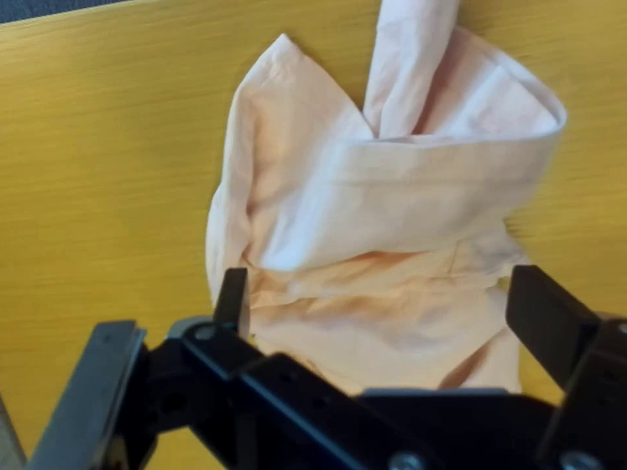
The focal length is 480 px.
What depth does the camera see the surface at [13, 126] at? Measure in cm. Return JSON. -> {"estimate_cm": 29.6}
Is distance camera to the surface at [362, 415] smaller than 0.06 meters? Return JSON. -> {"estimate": false}
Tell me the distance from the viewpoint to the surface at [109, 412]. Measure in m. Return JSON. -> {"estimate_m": 0.085}
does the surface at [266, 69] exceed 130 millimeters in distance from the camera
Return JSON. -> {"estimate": true}
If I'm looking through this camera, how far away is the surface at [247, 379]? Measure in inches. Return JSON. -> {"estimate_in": 3.6}
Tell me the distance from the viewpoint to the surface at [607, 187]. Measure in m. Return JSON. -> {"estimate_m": 0.270}
